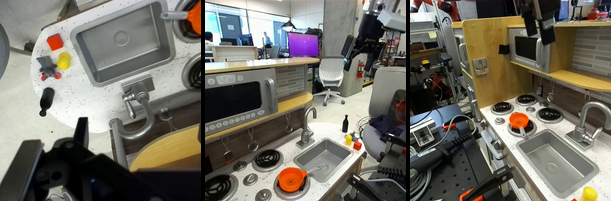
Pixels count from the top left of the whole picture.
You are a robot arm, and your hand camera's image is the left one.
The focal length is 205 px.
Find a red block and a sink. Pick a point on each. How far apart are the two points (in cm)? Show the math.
Red block: at (55, 41), depth ≈ 49.1 cm
Sink: at (124, 41), depth ≈ 60.2 cm
Difference across the image ≈ 17.6 cm
Depth difference = 60.2 - 49.1 = 11.1 cm
Distance = √(difference across the image² + depth difference²) = √(17.6² + 11.1²) = 20.8 cm
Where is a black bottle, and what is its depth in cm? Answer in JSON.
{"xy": [47, 100], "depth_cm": 54.0}
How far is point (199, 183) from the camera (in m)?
0.088
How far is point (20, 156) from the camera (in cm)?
10.2
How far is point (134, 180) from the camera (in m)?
0.079
